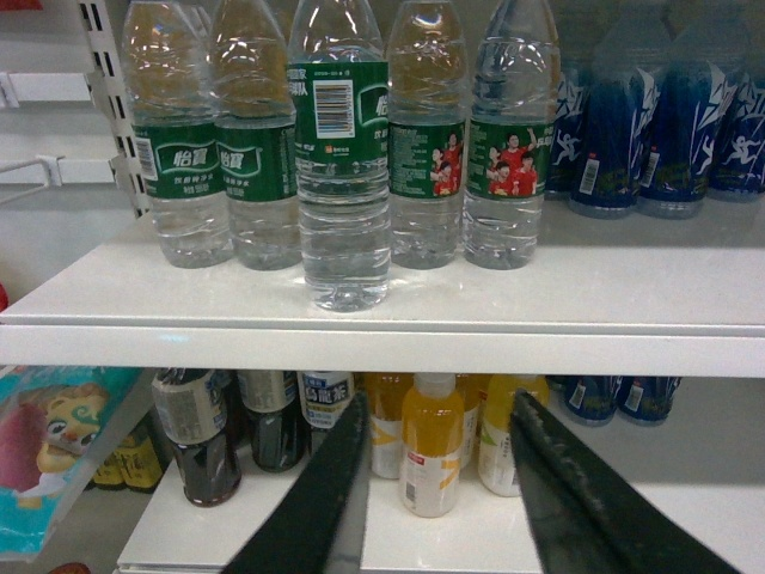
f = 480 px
Operator: Measure the width of the label at [176, 154] from the image. Give it in cm.
Robot: 5.9 cm
